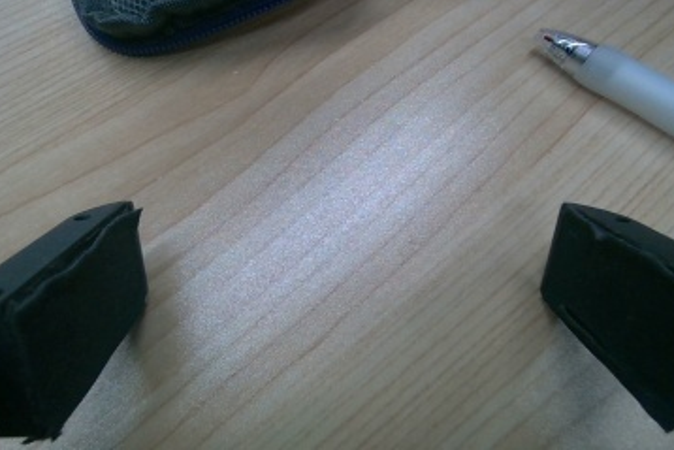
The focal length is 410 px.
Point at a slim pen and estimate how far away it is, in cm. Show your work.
Position in the image: (665, 102)
Edge pixels: (623, 104), (643, 66)
Apparent span = √((643 - 623)² + (104 - 66)²) = 43 px
Real span ≈ 1.1 cm
Depth = focal length · real span / apparent span = 410 · 1.1 / 43 = 10.5 cm
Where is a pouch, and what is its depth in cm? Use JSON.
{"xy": [142, 27], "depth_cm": 11.2}
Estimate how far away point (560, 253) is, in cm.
8.2
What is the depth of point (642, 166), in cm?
11.1
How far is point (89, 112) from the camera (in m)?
0.12
